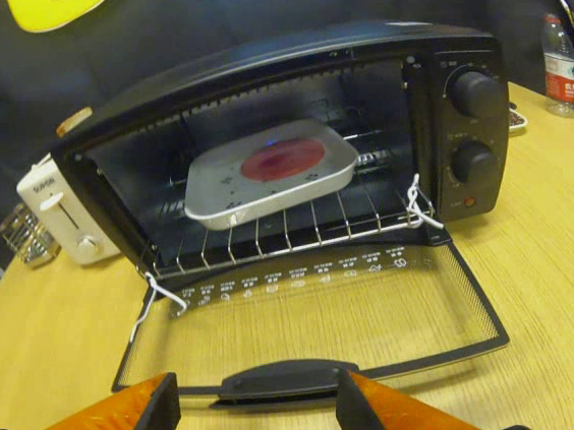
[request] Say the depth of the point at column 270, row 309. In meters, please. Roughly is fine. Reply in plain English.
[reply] Roughly 0.23 meters from the viewpoint.
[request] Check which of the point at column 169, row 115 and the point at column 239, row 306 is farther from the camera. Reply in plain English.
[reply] My answer is the point at column 239, row 306.
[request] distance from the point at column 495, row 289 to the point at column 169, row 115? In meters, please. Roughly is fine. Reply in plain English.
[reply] It's about 0.26 meters.
